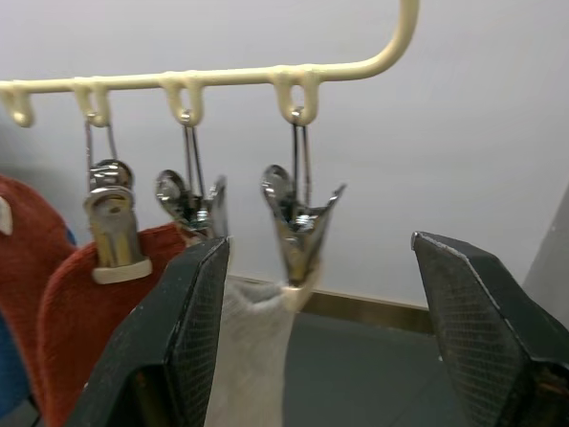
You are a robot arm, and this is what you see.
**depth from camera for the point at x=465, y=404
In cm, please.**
7.6 centimetres

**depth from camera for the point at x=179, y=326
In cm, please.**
6.6 centimetres

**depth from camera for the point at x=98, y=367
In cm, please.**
6.2 centimetres

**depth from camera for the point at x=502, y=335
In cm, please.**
6.5 centimetres

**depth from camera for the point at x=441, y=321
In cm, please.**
9.0 centimetres

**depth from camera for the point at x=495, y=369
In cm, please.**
6.6 centimetres

